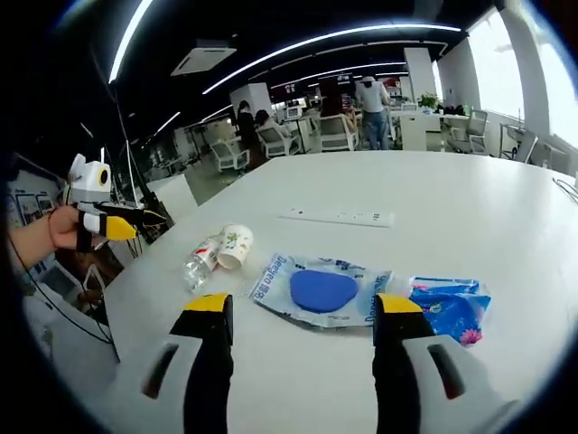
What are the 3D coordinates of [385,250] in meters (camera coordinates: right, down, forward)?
(0.159, 0.073, 0.318)

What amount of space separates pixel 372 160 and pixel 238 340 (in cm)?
77.1

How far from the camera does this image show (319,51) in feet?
12.413

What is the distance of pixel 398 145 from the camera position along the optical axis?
2.557 metres

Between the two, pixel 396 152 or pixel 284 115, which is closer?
pixel 396 152

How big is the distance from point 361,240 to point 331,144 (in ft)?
7.592

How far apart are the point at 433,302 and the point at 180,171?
5.752 meters

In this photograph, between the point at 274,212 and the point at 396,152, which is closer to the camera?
the point at 274,212

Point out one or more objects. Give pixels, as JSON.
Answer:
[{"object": "round white table", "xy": [470, 209]}]

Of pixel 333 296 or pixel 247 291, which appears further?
pixel 247 291

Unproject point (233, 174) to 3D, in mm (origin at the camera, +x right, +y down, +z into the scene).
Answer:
(-1298, -742, 3647)

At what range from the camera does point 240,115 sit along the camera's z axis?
3.190 m

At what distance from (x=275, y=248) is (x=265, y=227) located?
97mm

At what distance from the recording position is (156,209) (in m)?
0.678

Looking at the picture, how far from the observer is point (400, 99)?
4.252 meters

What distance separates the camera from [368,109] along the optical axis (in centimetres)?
217.7

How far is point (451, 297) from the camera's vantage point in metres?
0.167

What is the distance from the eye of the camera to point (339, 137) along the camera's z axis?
2.349 meters
